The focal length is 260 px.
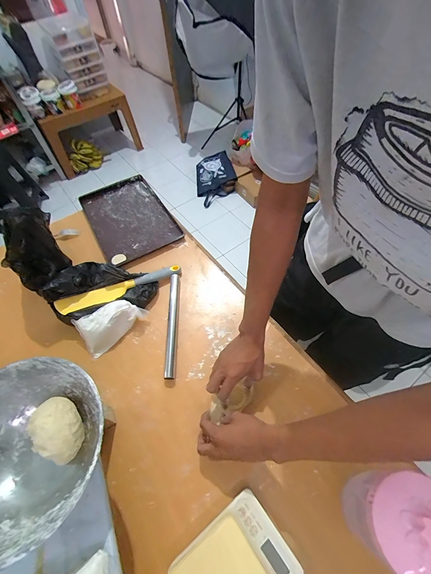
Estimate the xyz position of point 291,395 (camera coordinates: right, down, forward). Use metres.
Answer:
(0.162, 0.232, 0.551)

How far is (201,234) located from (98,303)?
50.29 inches

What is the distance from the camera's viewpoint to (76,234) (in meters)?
0.842

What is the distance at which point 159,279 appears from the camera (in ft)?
2.298

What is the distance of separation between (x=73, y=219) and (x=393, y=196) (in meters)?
0.886

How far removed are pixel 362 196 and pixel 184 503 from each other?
0.562 metres

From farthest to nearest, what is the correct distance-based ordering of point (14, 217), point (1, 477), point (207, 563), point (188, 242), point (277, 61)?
point (188, 242)
point (14, 217)
point (207, 563)
point (1, 477)
point (277, 61)

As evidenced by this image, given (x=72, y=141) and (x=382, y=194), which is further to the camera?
(x=72, y=141)

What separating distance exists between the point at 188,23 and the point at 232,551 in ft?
7.744

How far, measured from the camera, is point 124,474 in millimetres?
487

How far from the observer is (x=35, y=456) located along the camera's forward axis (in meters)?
0.380

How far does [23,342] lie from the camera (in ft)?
2.031

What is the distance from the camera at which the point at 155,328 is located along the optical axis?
25.14 inches

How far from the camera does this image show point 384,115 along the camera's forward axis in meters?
0.217

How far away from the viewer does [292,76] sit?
25.0 cm

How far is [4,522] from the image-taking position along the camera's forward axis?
0.321m

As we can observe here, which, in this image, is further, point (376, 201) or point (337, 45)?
point (376, 201)

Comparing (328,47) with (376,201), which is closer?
(328,47)

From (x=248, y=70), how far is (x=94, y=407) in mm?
2532

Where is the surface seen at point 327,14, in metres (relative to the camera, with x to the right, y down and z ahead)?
(0.087, -0.211, 0.199)

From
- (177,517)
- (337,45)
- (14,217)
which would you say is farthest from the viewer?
(14,217)

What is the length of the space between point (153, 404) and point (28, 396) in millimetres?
235

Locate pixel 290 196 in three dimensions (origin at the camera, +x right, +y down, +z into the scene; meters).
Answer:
(0.109, -0.133, 0.376)
